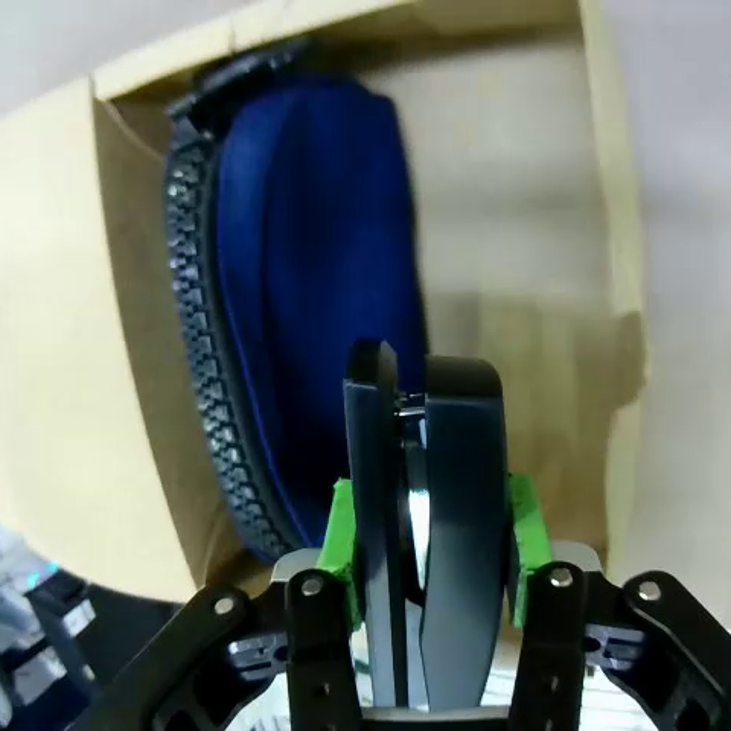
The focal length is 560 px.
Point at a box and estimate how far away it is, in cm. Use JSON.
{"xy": [611, 200], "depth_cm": 20.2}
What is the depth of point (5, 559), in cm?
153.7
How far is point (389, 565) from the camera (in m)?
0.138
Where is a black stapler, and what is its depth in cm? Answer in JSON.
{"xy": [442, 443], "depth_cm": 13.2}
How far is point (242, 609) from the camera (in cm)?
11.0
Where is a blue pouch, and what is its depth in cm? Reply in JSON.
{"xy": [316, 258], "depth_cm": 19.5}
